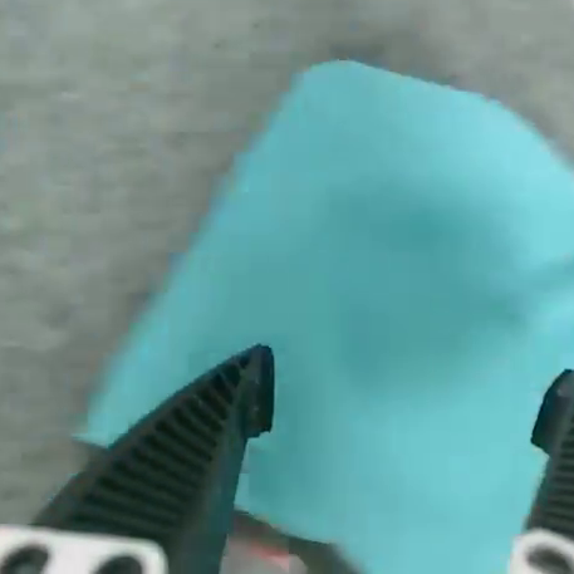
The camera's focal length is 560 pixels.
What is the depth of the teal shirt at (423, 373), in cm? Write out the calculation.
Actual span ≈ 23.5 cm
Endpoints: (340, 549), (538, 135)
Apparent span = √((538 − 340)² + (549 − 135)²) = 459 px
Distance from the camera = focal length × actual span ÷ apparent span = 560 × 23.5 ÷ 459 = 28.7 cm
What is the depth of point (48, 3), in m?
0.271
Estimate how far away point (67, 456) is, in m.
0.248
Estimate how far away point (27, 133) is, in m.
0.261
